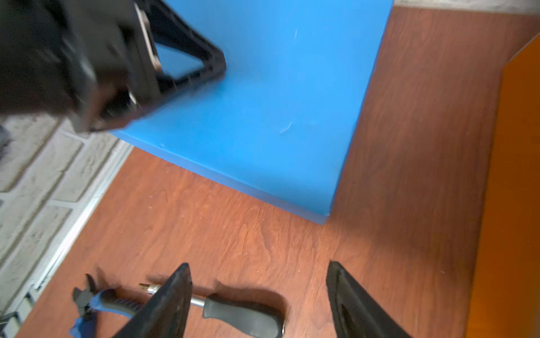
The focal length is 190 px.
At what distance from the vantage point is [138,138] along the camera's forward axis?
155 millimetres

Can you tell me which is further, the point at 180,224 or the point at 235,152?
the point at 180,224

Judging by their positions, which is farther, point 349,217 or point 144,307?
point 349,217

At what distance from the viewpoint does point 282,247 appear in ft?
0.703

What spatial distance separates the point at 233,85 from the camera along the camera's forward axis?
148mm

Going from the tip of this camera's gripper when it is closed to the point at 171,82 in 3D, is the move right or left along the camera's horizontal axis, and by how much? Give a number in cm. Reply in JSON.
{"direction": "left", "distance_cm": 5.8}

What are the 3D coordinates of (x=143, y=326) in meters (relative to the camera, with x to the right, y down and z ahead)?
(-0.039, 0.048, 0.062)

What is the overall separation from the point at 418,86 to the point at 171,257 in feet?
1.227

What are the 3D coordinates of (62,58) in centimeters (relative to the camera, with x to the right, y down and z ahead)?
(-9.0, -4.6, 8.5)

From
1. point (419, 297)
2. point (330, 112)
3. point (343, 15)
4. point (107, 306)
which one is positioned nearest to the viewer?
point (330, 112)

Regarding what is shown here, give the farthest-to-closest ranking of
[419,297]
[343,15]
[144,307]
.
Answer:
[419,297] > [343,15] > [144,307]

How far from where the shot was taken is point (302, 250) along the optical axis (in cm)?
20.7

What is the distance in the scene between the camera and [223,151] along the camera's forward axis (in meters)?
0.132

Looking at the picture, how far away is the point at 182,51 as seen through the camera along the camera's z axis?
5.78 inches

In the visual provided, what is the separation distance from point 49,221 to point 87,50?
433 mm

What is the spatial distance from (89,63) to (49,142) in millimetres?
365

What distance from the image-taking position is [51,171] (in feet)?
1.054

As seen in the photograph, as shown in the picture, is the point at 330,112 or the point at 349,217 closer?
the point at 330,112

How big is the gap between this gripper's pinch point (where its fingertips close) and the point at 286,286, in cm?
12.8

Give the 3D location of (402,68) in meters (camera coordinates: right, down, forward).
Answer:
(0.185, -0.121, 0.250)

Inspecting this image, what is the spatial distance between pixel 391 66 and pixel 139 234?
0.409m

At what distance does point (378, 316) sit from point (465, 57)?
326 millimetres

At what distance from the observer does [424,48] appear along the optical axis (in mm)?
252

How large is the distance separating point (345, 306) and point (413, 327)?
0.490 feet

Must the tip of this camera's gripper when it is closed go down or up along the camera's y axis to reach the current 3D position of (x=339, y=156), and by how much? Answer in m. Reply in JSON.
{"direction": "up", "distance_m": 0.056}

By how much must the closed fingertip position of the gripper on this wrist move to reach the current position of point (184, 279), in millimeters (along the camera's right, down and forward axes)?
(-37, -2, -7)

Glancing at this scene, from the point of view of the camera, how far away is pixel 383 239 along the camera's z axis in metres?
0.192
